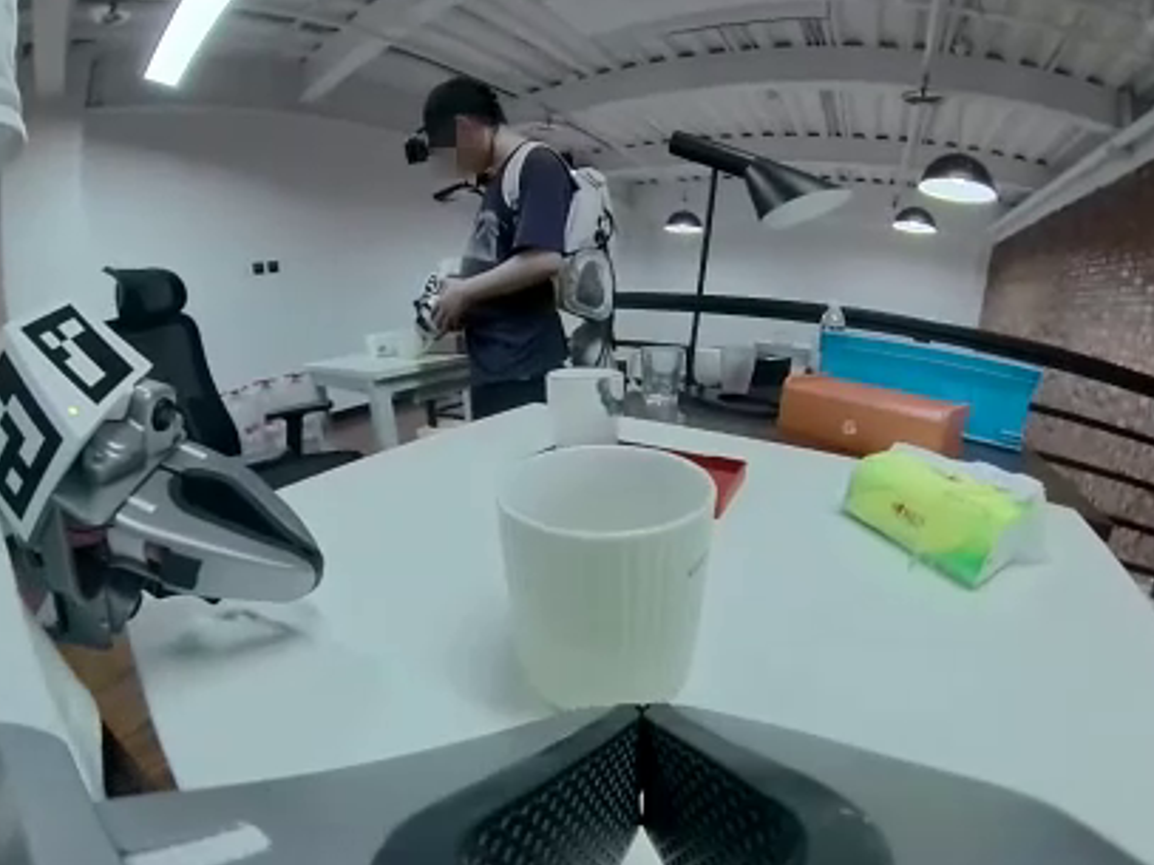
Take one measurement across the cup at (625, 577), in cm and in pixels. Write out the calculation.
True size ≈ 7.4 cm
Opposite edges: (506, 577), (704, 577)
Apparent size = 704 − 506 = 198 px
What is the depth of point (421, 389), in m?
1.303
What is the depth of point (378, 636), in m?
0.212
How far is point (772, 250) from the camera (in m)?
5.128
